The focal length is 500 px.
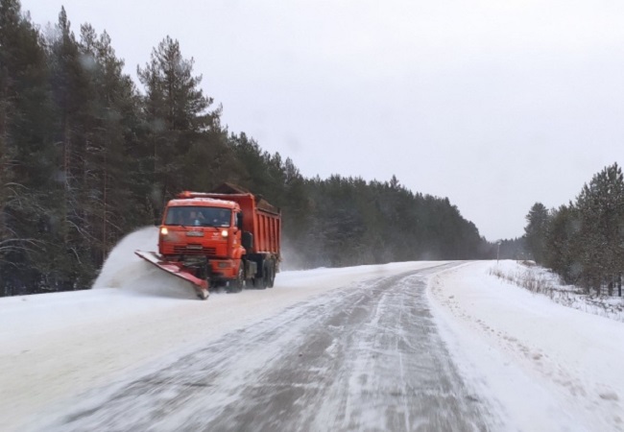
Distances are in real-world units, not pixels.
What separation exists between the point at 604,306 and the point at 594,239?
1854 cm

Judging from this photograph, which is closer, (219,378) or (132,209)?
(219,378)

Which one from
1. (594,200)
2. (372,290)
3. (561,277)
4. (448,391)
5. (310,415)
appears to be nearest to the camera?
(310,415)

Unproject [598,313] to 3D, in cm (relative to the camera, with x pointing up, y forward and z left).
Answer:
(-341, 1745, -1003)

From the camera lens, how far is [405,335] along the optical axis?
8.45m

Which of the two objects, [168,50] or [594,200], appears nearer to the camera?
[168,50]

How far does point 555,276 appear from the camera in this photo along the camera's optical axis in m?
61.2

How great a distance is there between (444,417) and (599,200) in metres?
45.0

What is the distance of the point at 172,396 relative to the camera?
4.62 metres

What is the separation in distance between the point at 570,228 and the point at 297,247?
2842 centimetres

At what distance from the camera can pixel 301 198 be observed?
47969mm

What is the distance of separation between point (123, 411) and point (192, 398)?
612mm

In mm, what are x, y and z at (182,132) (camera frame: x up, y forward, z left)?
(5075, 30141, 7802)

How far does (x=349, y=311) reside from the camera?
11672mm

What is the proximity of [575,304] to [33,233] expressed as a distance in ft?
83.7

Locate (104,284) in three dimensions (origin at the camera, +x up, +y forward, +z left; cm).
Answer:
(-207, 1507, 628)

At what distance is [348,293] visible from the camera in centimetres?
1691

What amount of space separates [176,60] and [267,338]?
26.4 metres

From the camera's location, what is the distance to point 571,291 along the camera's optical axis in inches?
1583

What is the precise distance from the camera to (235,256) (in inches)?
617

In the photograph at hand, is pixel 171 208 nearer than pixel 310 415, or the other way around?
pixel 310 415

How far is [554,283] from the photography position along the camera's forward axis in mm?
50375

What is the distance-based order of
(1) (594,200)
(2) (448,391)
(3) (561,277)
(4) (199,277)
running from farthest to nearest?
(3) (561,277) > (1) (594,200) > (4) (199,277) > (2) (448,391)
